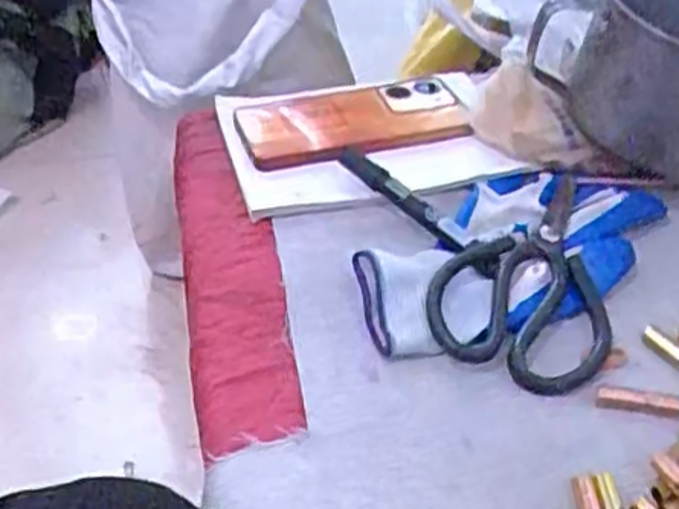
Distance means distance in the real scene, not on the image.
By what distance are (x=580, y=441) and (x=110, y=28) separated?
699mm

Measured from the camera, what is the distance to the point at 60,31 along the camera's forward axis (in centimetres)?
117.9

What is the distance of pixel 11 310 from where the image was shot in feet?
3.868

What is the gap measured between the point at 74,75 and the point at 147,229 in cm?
27.2

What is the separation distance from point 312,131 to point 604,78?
191 mm

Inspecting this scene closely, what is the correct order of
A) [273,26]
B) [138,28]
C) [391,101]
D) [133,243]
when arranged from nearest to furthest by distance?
[391,101], [273,26], [138,28], [133,243]

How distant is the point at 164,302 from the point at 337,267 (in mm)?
648

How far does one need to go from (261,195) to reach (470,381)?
0.189 m

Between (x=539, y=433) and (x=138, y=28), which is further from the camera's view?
(x=138, y=28)

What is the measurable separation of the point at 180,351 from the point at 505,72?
637 mm

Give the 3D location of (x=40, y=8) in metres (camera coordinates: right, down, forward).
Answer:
(-0.383, -0.316, 1.126)

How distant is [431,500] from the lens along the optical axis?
0.399 metres

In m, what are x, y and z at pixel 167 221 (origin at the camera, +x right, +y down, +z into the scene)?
(-0.212, -0.040, 1.081)

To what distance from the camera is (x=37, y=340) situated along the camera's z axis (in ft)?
3.843

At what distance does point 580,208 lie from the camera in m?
0.525

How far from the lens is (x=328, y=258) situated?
515 millimetres

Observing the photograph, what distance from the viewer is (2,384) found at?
3.687 feet

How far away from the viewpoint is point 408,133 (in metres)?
0.596

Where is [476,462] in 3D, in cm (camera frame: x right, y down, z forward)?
(6.6, 9.9, 42.1)

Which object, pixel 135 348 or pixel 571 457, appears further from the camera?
pixel 135 348

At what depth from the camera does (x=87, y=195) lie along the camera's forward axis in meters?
1.245

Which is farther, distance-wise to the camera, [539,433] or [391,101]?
[391,101]

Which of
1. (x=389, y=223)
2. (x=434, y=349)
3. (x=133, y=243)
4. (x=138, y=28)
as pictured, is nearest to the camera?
(x=434, y=349)
